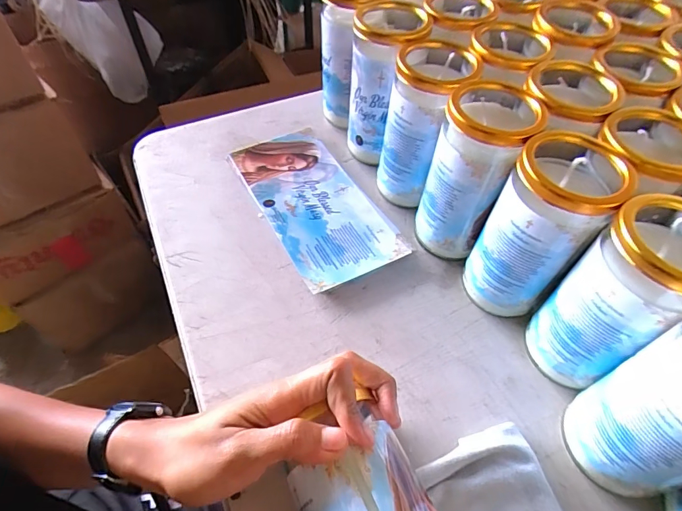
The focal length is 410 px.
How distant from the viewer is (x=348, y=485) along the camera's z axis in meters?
0.208

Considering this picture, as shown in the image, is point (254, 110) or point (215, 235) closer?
point (215, 235)

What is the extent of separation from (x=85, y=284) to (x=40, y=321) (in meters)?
0.149

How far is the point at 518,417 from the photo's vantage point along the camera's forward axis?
0.300 m

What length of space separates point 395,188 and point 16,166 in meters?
0.789

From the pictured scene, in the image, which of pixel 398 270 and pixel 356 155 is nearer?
pixel 398 270

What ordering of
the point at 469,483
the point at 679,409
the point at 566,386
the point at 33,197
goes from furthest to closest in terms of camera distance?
1. the point at 33,197
2. the point at 566,386
3. the point at 469,483
4. the point at 679,409

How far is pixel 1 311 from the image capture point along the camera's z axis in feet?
3.462

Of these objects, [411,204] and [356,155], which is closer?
[411,204]

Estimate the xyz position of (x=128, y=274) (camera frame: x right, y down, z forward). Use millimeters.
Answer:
(-516, 47, 990)

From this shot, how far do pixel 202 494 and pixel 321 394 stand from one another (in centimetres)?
7.9

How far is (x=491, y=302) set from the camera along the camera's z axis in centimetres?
33.5

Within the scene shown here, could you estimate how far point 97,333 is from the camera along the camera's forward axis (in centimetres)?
101.9

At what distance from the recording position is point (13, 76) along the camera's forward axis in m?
0.694

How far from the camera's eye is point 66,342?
101.1 centimetres

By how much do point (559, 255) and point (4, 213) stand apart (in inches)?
38.35

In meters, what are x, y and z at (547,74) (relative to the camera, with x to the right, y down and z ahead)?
(0.173, -0.152, 0.341)

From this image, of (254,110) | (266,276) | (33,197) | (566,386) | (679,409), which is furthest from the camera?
(33,197)

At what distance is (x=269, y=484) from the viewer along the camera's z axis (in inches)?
10.56

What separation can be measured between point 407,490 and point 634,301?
16.3 cm

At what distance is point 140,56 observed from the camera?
101.8 cm

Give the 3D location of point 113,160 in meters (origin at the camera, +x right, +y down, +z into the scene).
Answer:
(-0.607, -0.255, 1.090)

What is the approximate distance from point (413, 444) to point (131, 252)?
0.923 meters
